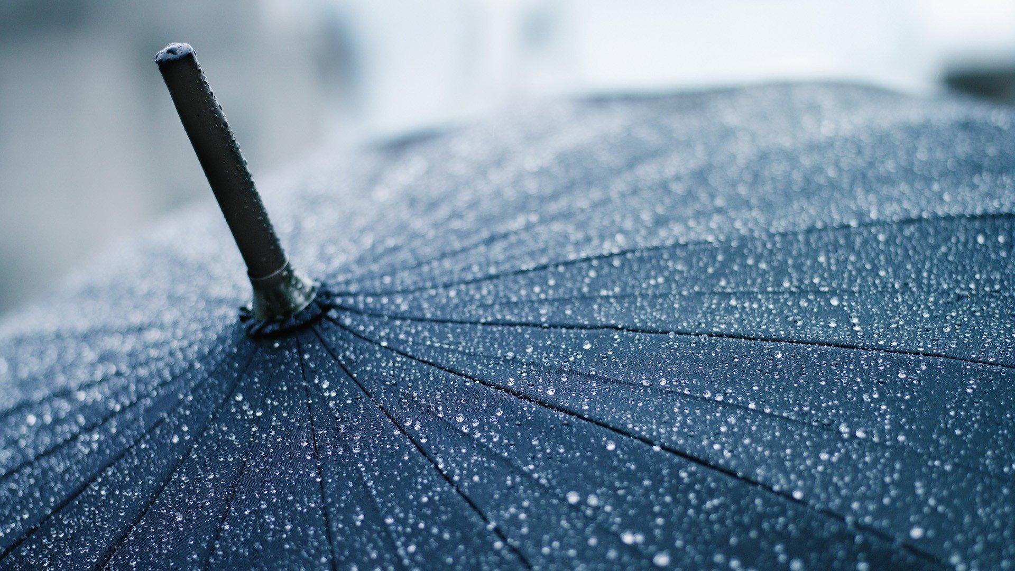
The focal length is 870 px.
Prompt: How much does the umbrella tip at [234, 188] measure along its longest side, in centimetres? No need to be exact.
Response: approximately 7 centimetres

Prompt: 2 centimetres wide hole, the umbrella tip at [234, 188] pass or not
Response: yes

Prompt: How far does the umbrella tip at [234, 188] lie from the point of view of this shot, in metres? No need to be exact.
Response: approximately 0.19 metres

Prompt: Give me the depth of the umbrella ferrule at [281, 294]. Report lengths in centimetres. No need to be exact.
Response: approximately 20 centimetres

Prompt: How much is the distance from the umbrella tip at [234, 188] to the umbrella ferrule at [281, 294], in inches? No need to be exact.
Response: approximately 1 inch

